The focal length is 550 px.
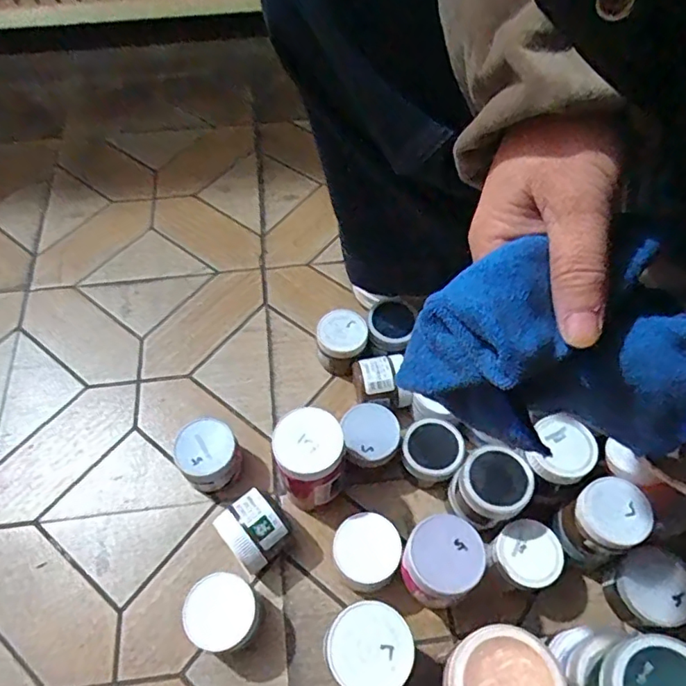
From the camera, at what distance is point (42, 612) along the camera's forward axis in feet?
1.630

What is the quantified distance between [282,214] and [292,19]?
0.396 metres

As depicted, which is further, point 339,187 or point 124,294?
point 124,294

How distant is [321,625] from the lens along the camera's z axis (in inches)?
19.41

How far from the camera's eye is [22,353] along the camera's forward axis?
63.4 cm

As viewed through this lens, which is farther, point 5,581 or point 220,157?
point 220,157

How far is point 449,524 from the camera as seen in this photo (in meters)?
0.438

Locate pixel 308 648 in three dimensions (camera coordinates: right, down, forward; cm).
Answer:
(-3.0, 26.9, 48.2)

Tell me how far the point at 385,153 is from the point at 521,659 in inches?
15.06

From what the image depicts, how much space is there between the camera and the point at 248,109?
859 mm

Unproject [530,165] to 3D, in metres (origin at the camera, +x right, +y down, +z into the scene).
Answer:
(0.077, -0.073, 0.225)

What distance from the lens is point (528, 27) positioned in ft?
0.693

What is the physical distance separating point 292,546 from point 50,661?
0.228 metres

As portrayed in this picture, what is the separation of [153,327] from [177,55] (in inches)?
19.02

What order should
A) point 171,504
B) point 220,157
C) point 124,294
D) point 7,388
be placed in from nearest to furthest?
point 171,504
point 7,388
point 124,294
point 220,157

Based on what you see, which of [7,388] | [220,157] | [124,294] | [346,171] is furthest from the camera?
[220,157]

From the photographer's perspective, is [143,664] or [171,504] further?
[171,504]

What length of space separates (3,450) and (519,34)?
0.600 m

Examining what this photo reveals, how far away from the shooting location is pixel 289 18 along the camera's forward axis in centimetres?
35.2

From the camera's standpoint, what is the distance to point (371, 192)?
0.500m

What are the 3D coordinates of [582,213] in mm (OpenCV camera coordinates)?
(94, -51, 215)

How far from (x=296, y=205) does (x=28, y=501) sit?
1.561 feet

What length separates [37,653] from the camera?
48.0cm
